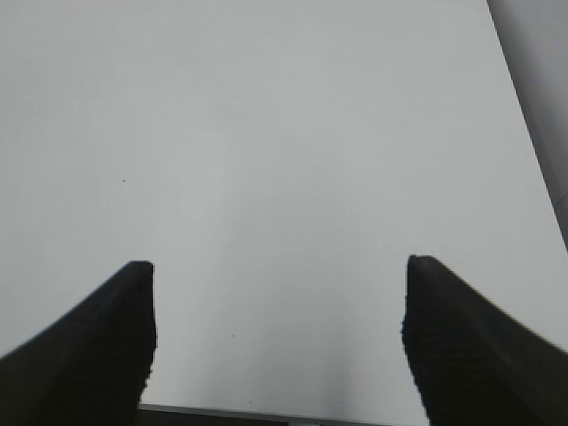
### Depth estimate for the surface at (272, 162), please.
42.1 centimetres.

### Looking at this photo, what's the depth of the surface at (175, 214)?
38.1 centimetres.

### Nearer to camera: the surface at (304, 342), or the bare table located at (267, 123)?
The surface at (304, 342).

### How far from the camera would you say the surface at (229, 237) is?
37.6 centimetres.

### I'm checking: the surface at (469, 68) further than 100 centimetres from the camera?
No.

